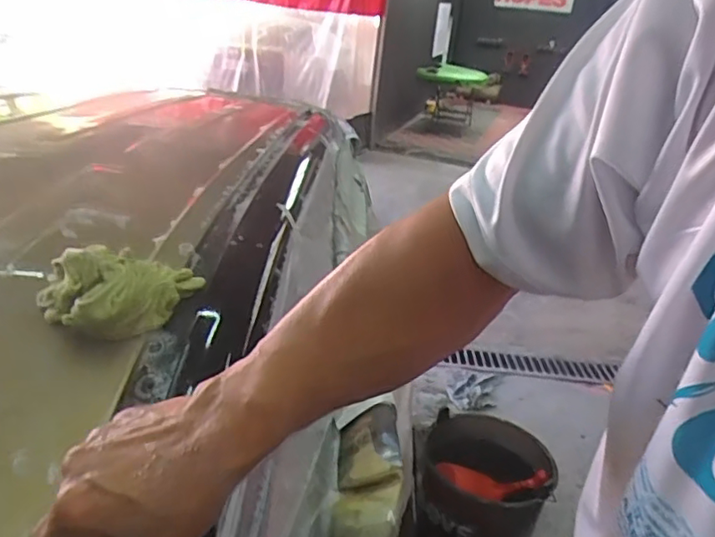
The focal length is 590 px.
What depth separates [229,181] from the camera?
92.7 cm

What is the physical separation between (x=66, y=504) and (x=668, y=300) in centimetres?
31.8

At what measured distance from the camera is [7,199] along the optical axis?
3.212 feet

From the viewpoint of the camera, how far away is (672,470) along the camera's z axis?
24.1 centimetres

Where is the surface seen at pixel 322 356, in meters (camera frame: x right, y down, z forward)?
(-0.020, 0.052, 0.345)

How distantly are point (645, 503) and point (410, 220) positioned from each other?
189 millimetres

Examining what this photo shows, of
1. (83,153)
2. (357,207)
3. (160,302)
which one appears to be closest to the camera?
(160,302)

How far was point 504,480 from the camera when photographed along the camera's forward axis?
138.3 centimetres

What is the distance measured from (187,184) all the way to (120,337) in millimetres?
656

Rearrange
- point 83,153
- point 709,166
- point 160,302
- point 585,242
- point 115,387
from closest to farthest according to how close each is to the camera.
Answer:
point 709,166 < point 585,242 < point 115,387 < point 160,302 < point 83,153

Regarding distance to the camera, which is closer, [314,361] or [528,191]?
[528,191]

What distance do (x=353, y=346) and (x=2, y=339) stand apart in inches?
13.09

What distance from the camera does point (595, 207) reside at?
295 millimetres

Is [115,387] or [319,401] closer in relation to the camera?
[319,401]

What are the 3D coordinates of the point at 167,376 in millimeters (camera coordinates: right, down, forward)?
(-166, 95, 517)

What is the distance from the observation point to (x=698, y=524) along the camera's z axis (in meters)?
0.236

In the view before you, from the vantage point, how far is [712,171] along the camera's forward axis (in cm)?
22.4

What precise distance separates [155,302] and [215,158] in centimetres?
59.2

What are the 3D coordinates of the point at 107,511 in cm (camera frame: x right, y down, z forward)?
(-13.6, 13.2, 32.2)

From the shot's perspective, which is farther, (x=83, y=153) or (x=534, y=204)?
(x=83, y=153)

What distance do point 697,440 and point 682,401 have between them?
0.61 inches

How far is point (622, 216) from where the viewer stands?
0.283m

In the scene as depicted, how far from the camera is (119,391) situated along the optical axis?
0.494 meters
